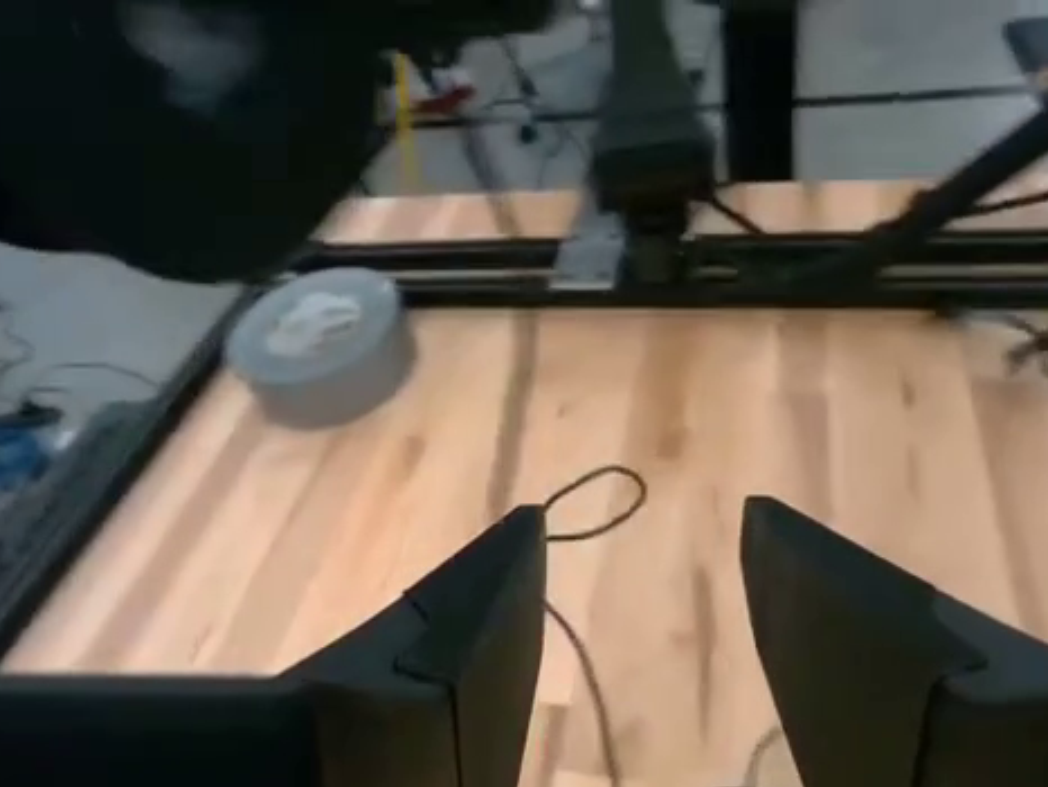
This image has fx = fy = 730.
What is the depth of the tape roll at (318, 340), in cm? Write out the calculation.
Real size ≈ 12.3 cm
Edges: (251, 386), (404, 310)
Size in the image = √((404 - 251)² + (386 - 310)²) = 171 px
Depth = focal length · real size / size in the image = 730 · 12.3 / 171 = 52.5 cm
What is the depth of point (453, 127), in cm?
257.4
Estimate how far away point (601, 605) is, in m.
0.410
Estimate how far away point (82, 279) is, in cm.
224.6
